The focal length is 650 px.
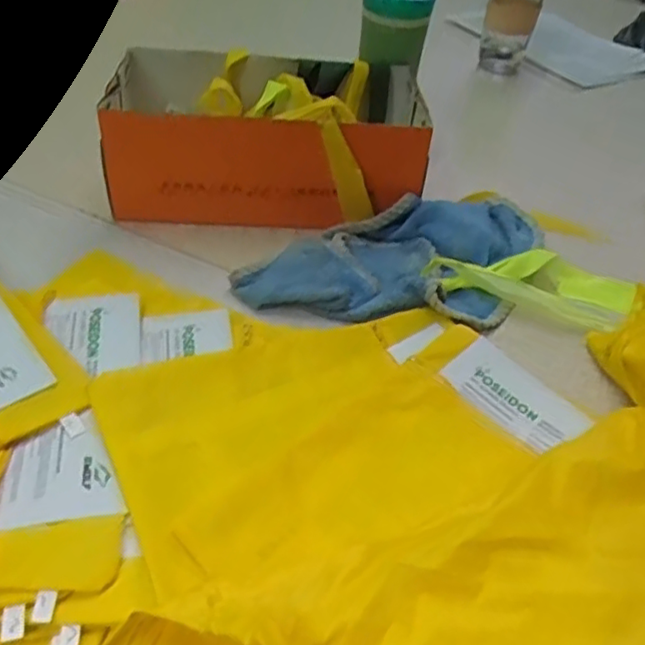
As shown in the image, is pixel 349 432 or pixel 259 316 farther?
pixel 259 316

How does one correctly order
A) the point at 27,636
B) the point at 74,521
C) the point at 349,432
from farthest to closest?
the point at 349,432 > the point at 74,521 > the point at 27,636

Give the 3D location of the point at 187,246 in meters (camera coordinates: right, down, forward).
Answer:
(-0.127, -0.072, 0.610)

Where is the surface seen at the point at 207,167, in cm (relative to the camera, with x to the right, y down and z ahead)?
(-10.7, -14.4, 60.0)

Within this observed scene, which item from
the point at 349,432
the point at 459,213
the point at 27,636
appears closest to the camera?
the point at 27,636

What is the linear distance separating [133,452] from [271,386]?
0.11 metres

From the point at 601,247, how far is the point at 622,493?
38.7cm

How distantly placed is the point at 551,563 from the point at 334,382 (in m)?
0.19

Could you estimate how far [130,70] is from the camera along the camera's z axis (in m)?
0.67

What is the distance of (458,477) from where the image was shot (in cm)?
44.2

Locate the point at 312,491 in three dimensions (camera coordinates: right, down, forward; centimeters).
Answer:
(-0.6, 10.7, 41.0)

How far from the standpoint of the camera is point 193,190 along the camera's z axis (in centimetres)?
61.8

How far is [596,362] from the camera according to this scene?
544 millimetres

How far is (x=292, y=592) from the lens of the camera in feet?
1.10

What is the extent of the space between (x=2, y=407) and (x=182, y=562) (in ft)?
0.52

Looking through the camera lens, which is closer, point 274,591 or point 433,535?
point 274,591

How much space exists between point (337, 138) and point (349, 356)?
20.3cm

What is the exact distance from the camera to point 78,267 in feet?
1.81

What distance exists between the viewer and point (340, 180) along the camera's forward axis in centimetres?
60.2

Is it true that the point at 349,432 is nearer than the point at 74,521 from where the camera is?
No

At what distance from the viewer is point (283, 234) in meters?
0.63

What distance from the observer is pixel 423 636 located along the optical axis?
1.078 feet

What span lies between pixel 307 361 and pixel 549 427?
0.18m
